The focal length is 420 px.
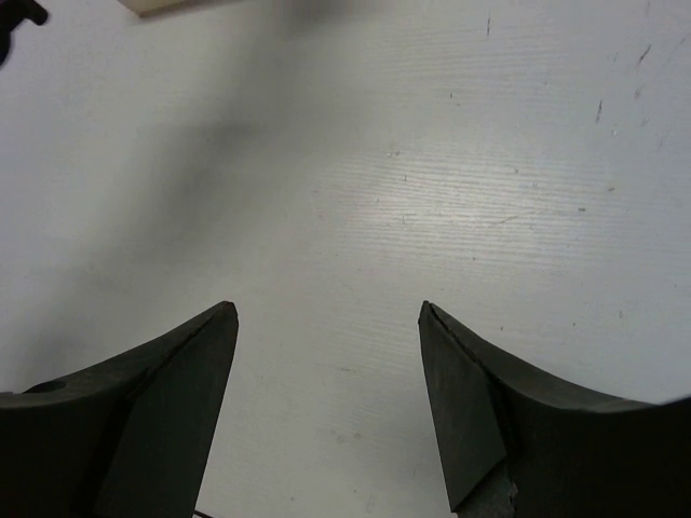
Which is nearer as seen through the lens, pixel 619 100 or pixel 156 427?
pixel 156 427

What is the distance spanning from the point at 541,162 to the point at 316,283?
0.19m

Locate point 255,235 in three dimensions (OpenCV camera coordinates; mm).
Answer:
(-81, -27, 379)

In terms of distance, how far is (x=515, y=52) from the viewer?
31.0 cm

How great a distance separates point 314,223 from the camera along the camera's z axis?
358 millimetres

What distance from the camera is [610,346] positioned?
27.7 centimetres

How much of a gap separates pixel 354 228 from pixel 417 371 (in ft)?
0.40

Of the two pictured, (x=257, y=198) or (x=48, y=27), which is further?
(x=48, y=27)

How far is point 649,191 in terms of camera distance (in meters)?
0.27

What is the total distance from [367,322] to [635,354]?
0.18 metres

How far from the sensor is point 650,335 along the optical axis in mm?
269

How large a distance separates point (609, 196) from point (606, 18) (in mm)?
125

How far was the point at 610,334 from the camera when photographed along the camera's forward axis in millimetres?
277

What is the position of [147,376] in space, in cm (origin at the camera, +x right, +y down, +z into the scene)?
(-4.0, 2.2, 8.4)

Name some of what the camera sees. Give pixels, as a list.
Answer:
- tray [162, 5]

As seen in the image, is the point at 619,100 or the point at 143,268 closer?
the point at 619,100

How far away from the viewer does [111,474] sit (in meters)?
0.07

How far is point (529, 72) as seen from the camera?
1.002ft
